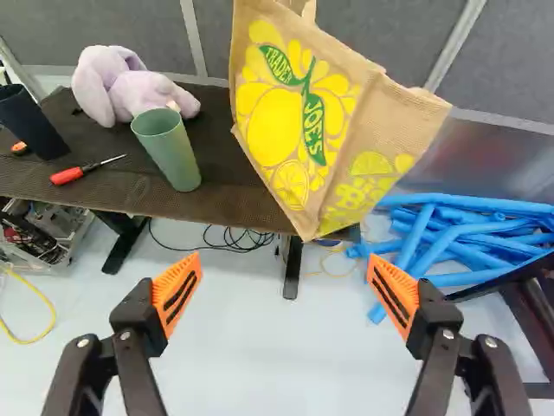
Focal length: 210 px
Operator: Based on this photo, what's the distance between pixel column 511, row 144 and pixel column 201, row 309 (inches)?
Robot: roughly 60.5 in
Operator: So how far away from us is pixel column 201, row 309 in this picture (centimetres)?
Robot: roughly 91.6 cm
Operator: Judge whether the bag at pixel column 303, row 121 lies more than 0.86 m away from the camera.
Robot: no
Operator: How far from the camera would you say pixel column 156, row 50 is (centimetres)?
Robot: roughly 75.5 cm
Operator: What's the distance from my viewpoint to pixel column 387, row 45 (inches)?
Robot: roughly 25.4 in
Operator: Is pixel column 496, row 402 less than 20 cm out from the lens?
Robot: yes
